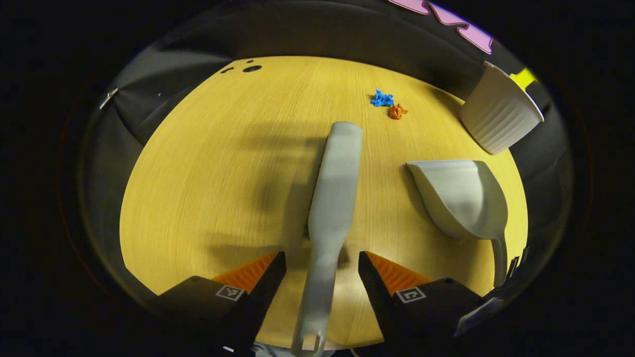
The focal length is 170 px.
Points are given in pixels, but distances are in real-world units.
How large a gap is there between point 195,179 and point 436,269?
0.366 meters

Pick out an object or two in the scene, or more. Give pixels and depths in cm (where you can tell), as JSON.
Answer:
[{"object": "wooden desktop", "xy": [209, 163], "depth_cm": 20.3}, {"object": "pale grey small broom", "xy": [331, 199]}, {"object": "bin", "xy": [500, 117]}, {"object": "dustpan", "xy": [462, 199]}, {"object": "trash", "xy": [380, 98], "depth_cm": 27.2}]

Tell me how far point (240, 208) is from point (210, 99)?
305 mm

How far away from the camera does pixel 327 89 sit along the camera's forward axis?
287 millimetres

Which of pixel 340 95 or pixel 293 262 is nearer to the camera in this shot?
pixel 293 262

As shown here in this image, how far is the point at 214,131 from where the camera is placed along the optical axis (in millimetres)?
230

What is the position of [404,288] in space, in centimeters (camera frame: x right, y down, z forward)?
(5.4, 7.6, 6.8)

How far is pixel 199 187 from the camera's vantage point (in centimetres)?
18.5

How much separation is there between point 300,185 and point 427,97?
17.37 inches

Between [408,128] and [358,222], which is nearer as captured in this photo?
[358,222]

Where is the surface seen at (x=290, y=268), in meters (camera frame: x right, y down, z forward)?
(-0.029, 0.106, 0.146)

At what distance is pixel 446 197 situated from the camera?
0.188 m

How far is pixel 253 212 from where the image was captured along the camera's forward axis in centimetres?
17.3

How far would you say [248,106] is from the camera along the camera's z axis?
0.256 m

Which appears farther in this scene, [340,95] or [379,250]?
[340,95]

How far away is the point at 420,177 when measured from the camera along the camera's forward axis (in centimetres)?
18.5

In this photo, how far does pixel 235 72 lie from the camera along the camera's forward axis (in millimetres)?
330

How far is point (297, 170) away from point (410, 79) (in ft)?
1.663
